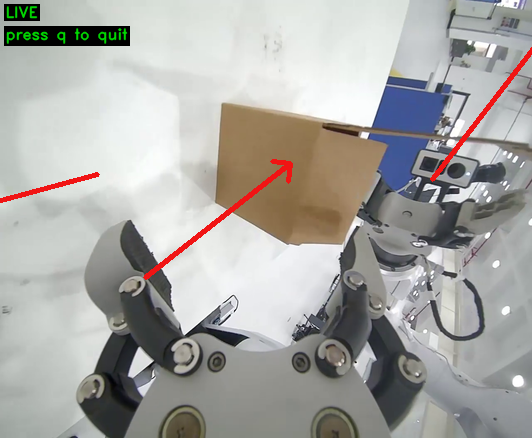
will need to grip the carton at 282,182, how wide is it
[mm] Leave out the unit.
76
